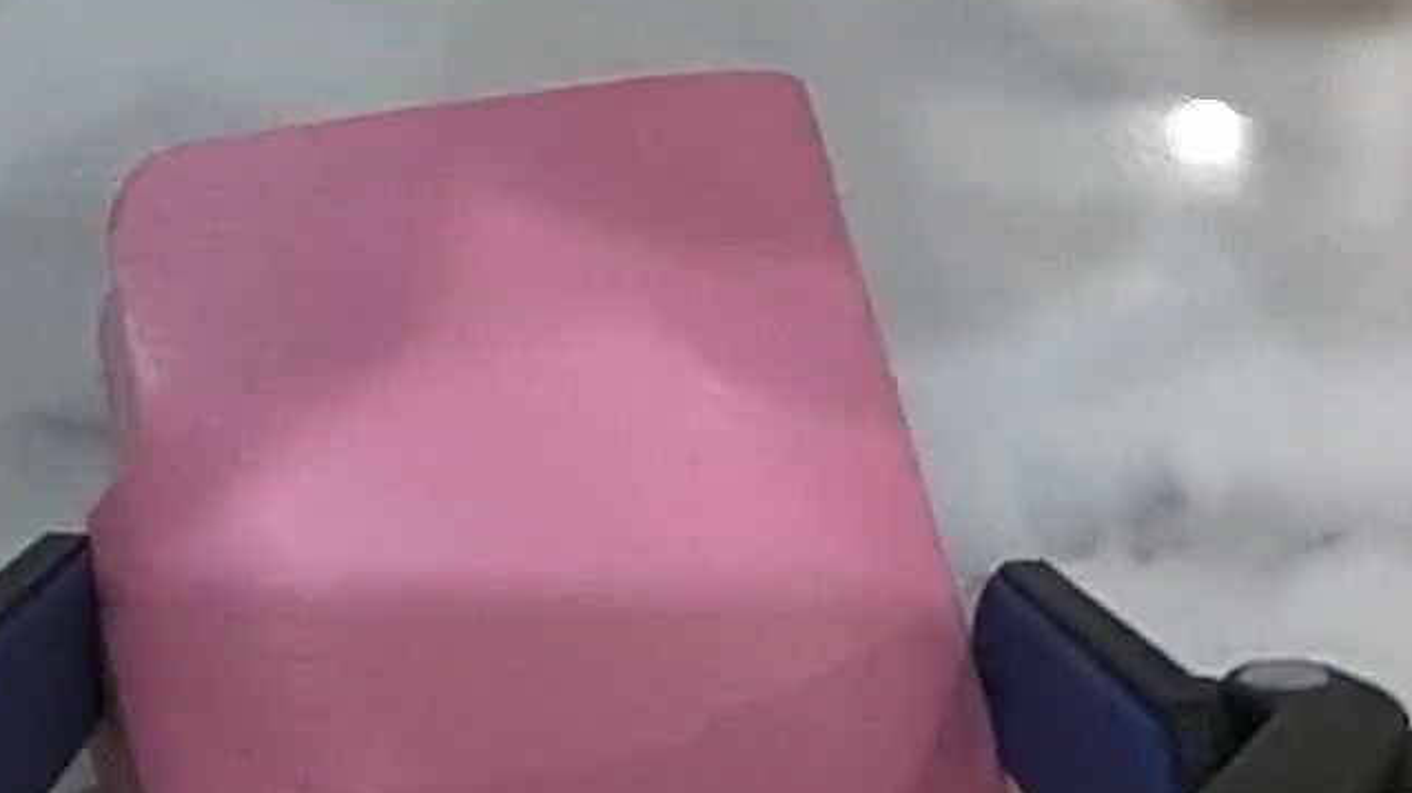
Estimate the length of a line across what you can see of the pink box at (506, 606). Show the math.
Physical size ≈ 6.6 cm
Endpoints: (108, 661), (942, 547)
Apparent size = sqrt((942 - 108)^2 + (661 - 547)^2) = 842 px
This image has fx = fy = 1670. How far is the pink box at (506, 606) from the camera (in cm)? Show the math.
Distance = focal length * physical size / apparent size = 1670 * 6.6 / 842 = 13.1 cm
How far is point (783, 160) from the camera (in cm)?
14.1
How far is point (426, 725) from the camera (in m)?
0.118
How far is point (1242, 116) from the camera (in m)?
0.192
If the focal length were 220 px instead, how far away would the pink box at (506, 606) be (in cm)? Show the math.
Distance = focal length * physical size / apparent size = 220 * 6.6 / 842 = 1.7 cm
